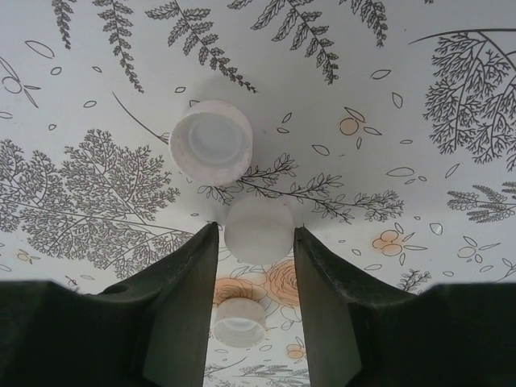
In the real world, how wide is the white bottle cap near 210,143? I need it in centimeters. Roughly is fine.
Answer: 3
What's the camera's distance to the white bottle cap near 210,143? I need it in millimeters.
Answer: 124
